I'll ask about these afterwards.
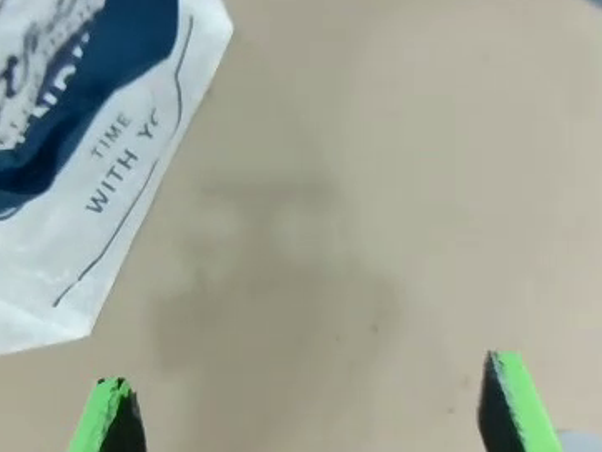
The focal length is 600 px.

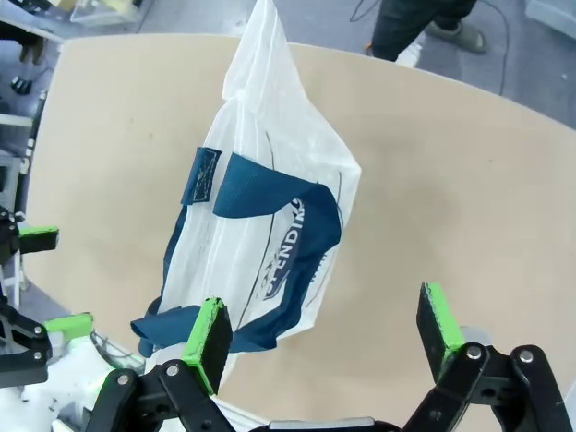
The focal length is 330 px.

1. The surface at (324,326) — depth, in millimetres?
472mm.
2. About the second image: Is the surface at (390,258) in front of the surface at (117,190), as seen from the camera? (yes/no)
Yes.
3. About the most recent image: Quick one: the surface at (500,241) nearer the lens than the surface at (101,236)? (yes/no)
Yes.
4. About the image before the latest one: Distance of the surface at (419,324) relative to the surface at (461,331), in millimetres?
33mm.
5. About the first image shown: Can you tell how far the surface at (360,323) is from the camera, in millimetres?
412mm.
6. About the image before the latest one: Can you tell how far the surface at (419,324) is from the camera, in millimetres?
417mm.
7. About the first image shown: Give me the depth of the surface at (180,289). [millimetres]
399mm.
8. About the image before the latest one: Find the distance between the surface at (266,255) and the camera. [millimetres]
407mm.
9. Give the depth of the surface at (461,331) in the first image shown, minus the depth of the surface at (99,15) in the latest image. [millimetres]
-1012mm.
